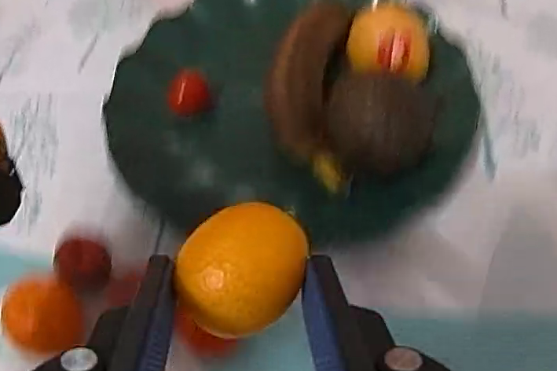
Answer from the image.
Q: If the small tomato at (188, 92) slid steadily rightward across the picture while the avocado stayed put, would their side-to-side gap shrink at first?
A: Yes
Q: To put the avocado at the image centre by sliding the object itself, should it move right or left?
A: Left
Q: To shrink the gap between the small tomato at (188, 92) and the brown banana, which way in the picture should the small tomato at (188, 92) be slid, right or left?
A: Right
